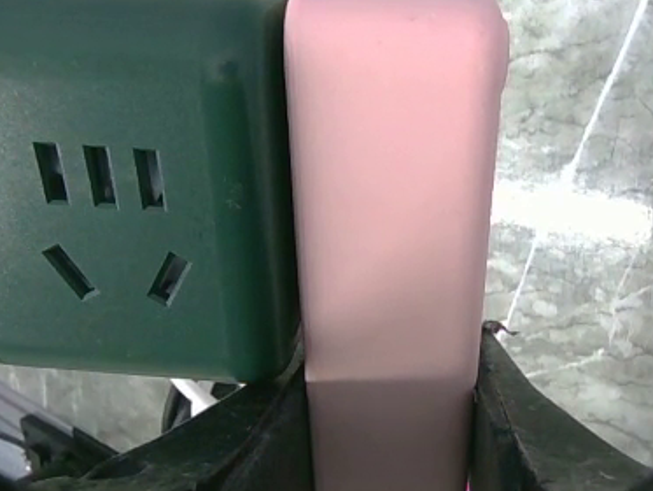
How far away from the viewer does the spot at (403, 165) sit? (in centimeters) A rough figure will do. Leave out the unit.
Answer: 9
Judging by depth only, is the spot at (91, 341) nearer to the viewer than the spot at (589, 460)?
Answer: no
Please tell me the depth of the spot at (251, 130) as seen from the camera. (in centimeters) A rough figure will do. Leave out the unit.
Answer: 9
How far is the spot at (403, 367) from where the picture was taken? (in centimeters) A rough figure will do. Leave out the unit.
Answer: 10
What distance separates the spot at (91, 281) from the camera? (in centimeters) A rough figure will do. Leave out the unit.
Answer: 10
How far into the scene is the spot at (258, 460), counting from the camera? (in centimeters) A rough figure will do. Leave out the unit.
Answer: 8
